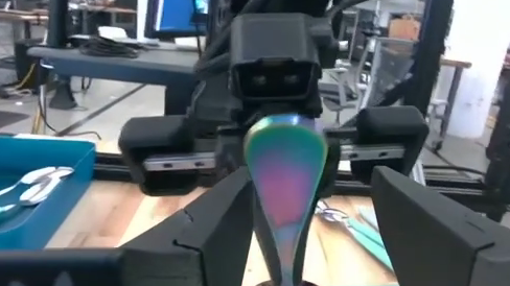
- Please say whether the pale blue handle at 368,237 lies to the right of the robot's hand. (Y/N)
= Y
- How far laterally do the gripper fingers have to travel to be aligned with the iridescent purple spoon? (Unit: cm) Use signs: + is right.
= -1.0
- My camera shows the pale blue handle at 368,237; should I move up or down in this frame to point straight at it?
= down
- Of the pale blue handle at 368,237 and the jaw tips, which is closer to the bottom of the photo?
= the pale blue handle at 368,237
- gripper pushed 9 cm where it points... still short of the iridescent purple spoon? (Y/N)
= N
